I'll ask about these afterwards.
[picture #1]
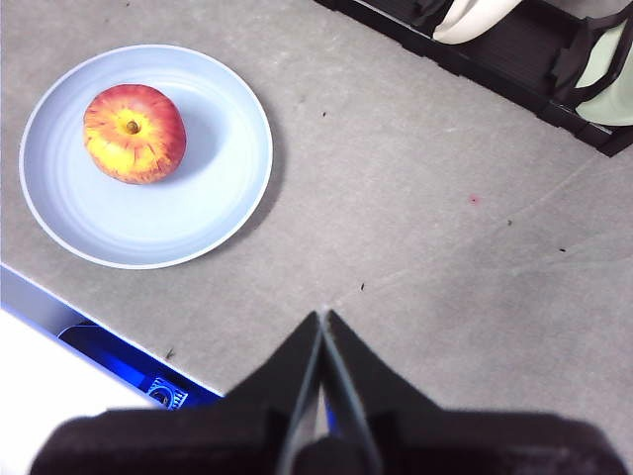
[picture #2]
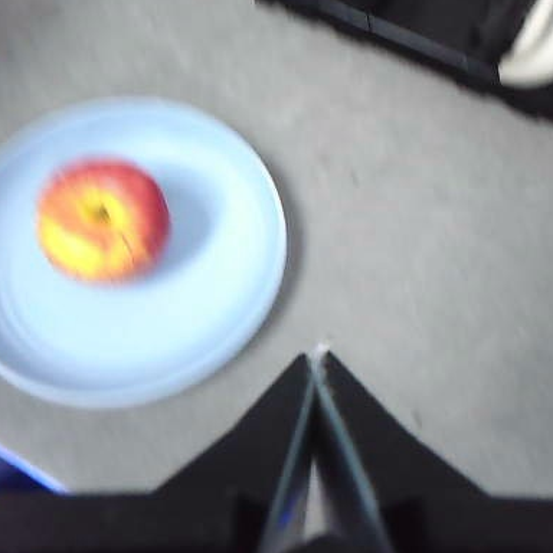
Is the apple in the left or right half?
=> Left.
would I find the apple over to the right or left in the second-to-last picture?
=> Left.
